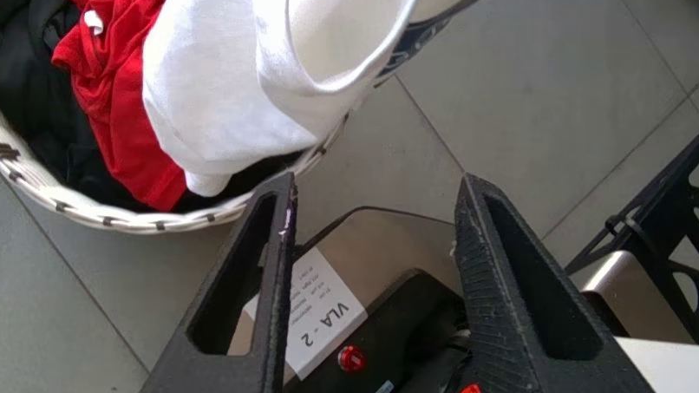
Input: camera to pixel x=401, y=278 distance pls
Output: Roughly 64.8 cm.
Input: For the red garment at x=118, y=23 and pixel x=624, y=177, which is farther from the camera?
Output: Pixel x=624, y=177.
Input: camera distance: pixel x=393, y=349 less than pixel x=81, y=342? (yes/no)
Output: Yes.
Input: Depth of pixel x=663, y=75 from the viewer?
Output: Roughly 123.7 cm.
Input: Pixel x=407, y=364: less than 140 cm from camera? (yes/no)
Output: Yes.
